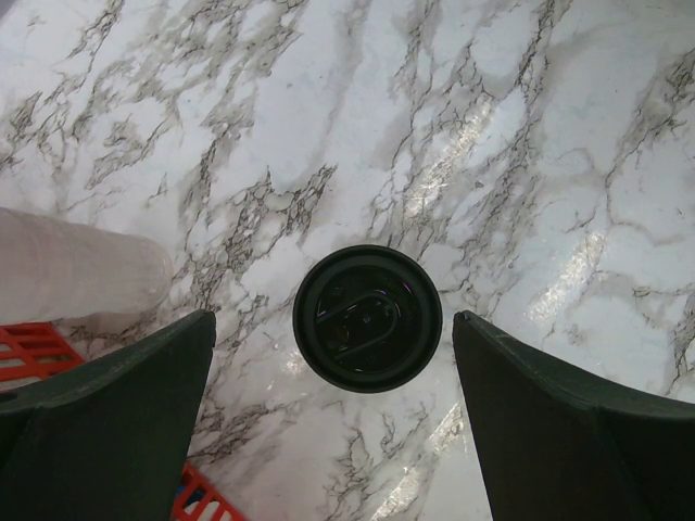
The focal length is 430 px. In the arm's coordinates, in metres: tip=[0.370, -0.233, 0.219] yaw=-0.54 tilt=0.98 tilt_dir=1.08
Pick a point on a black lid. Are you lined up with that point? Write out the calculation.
Black lid: at (367, 308)
Going straight down, the gripper lands at: (353, 315)
Offset right in the image ≈ 0.008 m
Offset up in the image ≈ 0.004 m
Image right, in the arm's axes = (cos(yaw), sin(yaw)) = (cos(-0.54), sin(-0.54)) = (0.858, -0.514)
Image up, in the arm's axes = (-sin(yaw), cos(yaw)) = (0.514, 0.858)
Move = offset right · image right + offset up · image up = 0.008 · (0.858, -0.514) + 0.004 · (0.514, 0.858) = (0.009, -0.001) m
New position = tip + move = (0.370, -0.233) + (0.009, -0.001) = (0.379, -0.234) m
Distance to move = √(0.009² + (-0.001)²) = 0.009 m
Lined up (within 0.02 m)? 0.009 < 0.02, so yes
